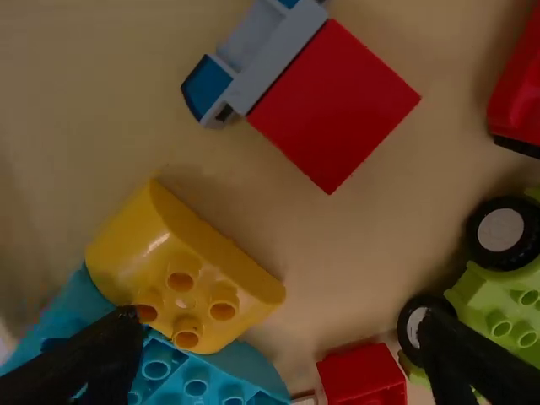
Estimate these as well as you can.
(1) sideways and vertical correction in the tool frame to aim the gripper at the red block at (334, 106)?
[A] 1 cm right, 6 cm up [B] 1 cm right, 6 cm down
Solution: A
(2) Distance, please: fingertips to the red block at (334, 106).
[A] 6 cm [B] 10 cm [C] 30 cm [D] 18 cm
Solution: A
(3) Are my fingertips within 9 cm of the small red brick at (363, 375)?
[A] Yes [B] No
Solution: A
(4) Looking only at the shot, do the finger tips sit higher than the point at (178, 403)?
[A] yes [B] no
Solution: A
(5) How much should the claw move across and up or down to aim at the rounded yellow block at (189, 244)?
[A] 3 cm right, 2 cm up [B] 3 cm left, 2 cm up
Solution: B
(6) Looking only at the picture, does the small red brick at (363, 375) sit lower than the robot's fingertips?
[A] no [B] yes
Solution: B
